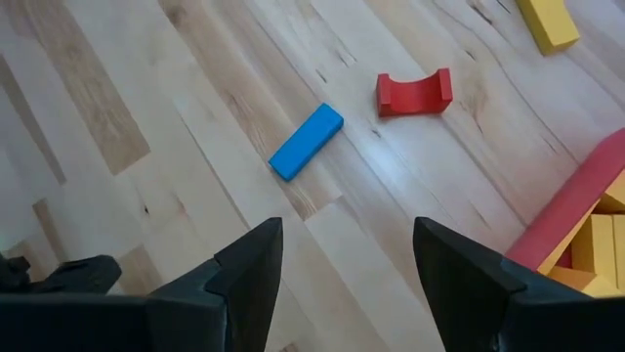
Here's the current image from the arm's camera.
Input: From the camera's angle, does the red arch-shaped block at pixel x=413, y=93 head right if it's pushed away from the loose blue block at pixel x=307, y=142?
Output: yes
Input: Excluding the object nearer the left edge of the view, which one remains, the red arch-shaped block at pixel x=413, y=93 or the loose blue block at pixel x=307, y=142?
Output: the red arch-shaped block
